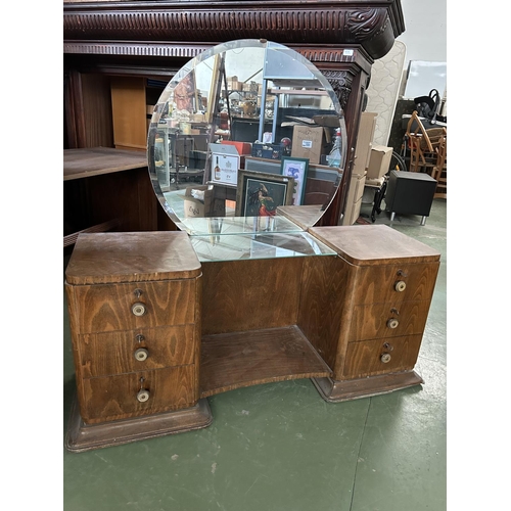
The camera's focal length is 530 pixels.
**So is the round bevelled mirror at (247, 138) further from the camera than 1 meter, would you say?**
Yes.

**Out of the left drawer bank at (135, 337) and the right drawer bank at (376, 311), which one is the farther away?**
The right drawer bank.

